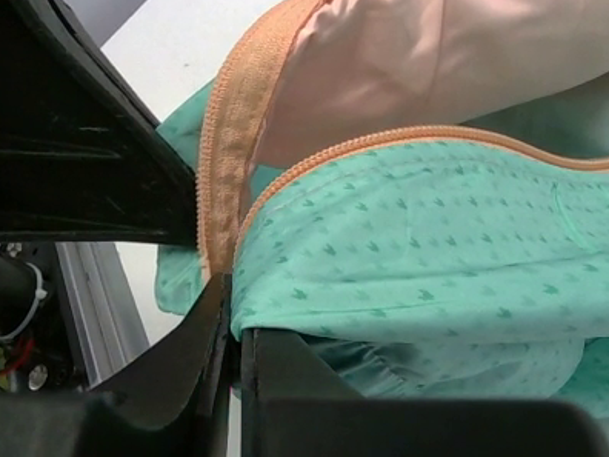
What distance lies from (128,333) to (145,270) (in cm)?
4.9

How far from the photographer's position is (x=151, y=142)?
0.162 m

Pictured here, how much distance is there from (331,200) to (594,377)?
0.144 metres

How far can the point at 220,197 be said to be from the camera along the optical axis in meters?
0.150

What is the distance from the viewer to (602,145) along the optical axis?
28.9cm

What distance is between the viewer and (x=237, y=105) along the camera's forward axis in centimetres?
14.4

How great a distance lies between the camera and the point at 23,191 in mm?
159

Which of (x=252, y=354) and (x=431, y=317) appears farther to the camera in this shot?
(x=431, y=317)

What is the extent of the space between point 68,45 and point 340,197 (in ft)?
0.261

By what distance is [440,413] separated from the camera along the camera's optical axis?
0.113 ft

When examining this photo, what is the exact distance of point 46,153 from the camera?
154mm

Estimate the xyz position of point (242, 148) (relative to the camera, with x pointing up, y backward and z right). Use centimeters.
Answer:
(2.0, -14.7, -1.5)

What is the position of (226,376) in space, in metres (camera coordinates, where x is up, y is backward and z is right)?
(-0.021, -0.085, -0.011)

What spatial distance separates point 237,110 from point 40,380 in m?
0.379

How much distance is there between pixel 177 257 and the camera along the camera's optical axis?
176 mm

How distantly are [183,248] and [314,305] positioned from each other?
7.5 cm

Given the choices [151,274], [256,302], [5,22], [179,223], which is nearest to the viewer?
[256,302]

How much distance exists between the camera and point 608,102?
0.294m

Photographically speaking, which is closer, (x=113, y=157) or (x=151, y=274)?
(x=113, y=157)

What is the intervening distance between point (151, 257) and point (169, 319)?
6.1 centimetres

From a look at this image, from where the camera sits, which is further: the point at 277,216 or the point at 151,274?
the point at 151,274

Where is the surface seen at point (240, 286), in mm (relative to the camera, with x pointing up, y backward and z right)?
(-12, -122, -13)

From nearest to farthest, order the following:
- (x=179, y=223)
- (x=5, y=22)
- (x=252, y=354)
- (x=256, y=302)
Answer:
(x=252, y=354), (x=256, y=302), (x=5, y=22), (x=179, y=223)
